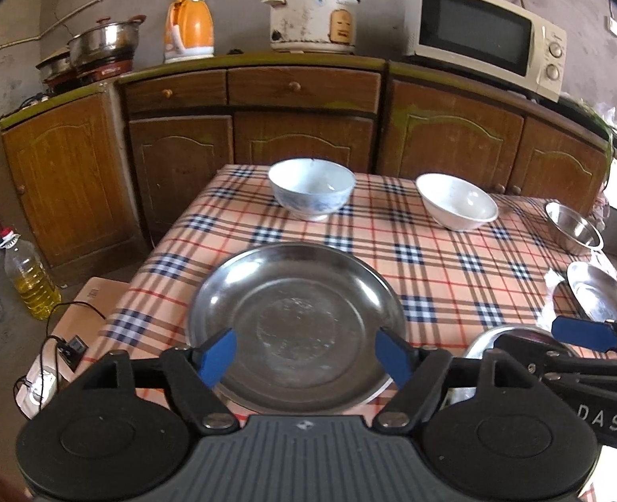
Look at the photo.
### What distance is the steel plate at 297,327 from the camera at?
11.9 in.

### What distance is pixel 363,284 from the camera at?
13.3 in.

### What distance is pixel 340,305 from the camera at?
13.0 in.

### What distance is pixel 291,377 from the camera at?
10.1 in.

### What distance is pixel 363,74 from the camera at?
23.6 in.

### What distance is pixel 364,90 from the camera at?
24.6 in.

